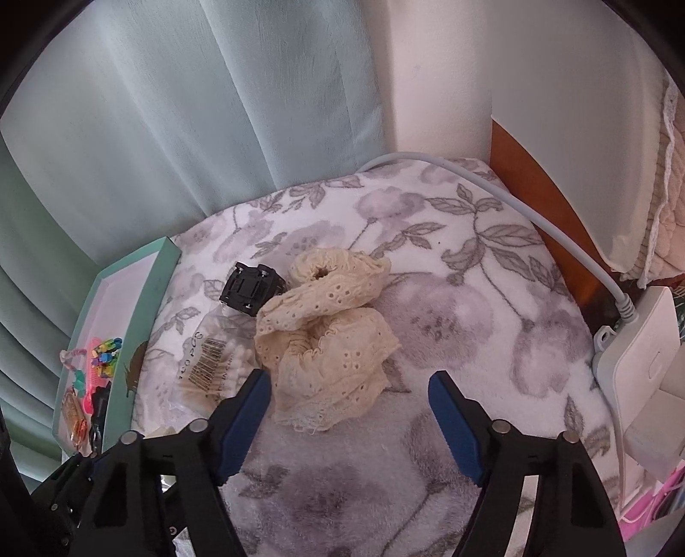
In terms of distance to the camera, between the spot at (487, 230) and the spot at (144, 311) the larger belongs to the spot at (144, 311).
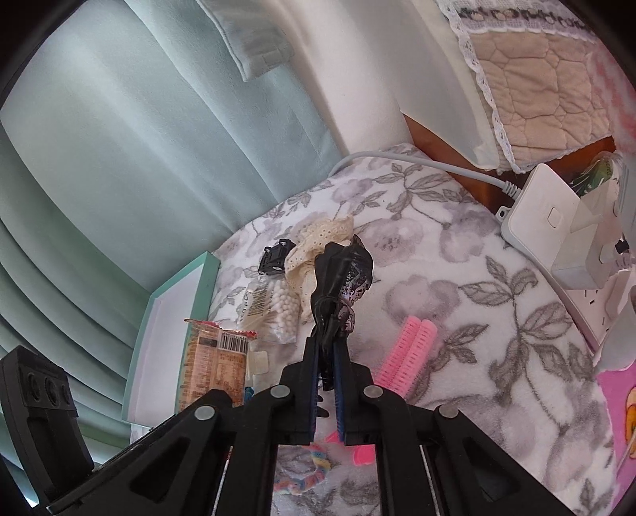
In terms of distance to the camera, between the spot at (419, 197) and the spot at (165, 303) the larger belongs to the spot at (165, 303).
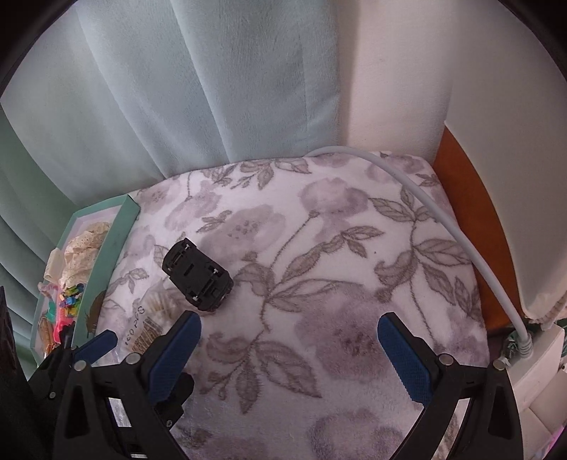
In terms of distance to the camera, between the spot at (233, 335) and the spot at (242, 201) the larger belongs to the spot at (242, 201).
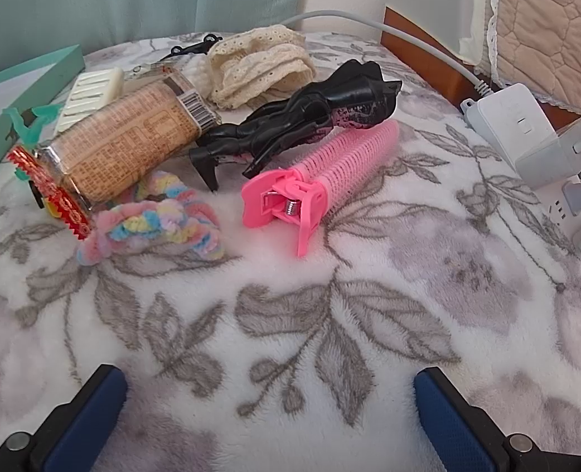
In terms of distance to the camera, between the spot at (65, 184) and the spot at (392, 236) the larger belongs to the spot at (392, 236).
